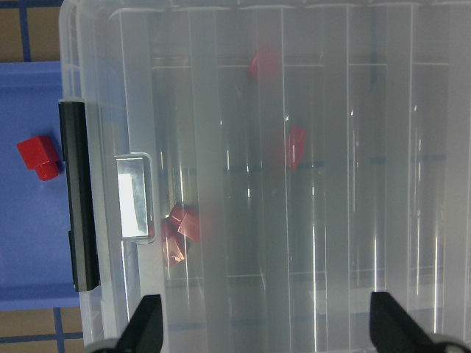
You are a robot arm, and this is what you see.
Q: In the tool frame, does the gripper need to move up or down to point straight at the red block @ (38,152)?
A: up
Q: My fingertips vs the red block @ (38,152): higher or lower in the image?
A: lower
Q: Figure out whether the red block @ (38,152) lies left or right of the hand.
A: left
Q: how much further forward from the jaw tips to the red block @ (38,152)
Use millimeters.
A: 294 millimeters
